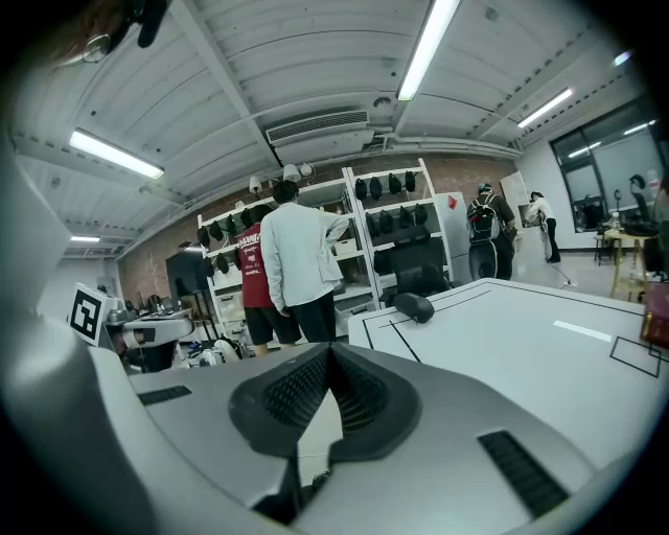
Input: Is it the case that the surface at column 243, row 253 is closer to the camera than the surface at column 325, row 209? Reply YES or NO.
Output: YES
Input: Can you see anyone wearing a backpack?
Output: Yes, a person toward the right of the room is wearing a backpack.
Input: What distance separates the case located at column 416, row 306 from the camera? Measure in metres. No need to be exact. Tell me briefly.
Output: Roughly 0.4 m from the viewpoint.
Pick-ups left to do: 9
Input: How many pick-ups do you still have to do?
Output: 9 pick-ups
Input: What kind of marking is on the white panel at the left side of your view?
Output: A black-and-white square fiducial-style marker
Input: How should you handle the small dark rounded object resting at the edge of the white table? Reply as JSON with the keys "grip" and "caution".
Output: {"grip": "close the jaws gently around its sides", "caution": "it is near the table edge, so avoid knocking it off"}
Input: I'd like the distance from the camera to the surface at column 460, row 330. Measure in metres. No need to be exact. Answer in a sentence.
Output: The surface at column 460, row 330 sits about 0.3 m away.
